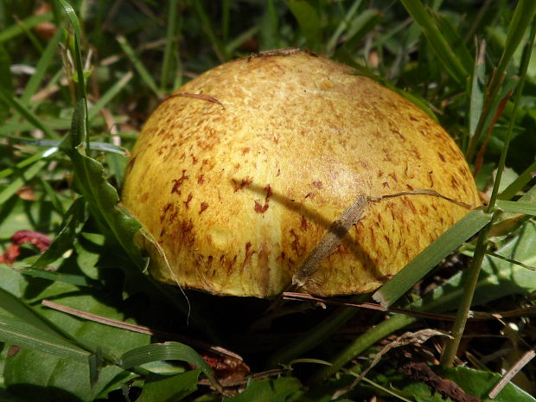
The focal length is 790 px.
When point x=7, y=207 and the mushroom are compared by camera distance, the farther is point x=7, y=207.
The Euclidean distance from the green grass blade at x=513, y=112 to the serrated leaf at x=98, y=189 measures ten centimetres.
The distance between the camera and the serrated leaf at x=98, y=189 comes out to eighteen centimetres.
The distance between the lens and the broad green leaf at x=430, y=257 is seventeen centimetres.
